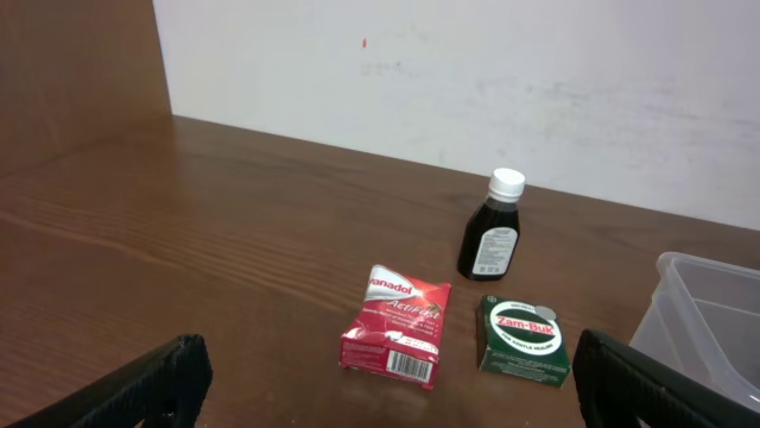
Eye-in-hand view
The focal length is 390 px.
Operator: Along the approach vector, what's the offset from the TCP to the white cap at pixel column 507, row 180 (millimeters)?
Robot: Around 244 mm forward.
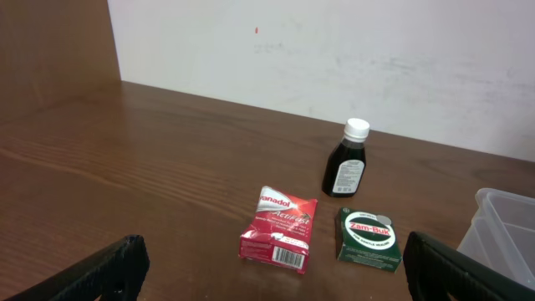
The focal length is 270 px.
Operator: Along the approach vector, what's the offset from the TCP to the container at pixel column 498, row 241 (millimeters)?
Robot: Around 85 mm forward.
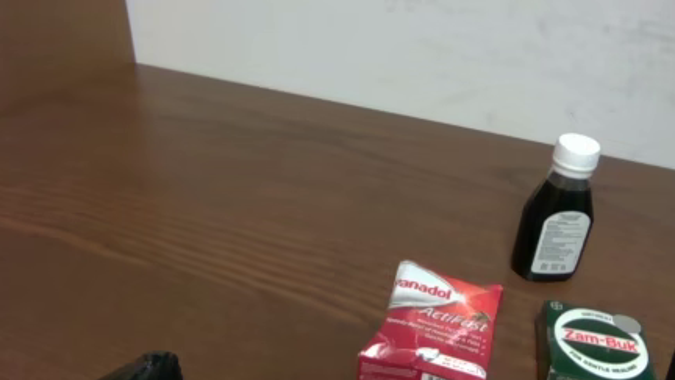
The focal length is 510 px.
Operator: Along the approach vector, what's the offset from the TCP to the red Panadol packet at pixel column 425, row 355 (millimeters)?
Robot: Around 132 mm forward.
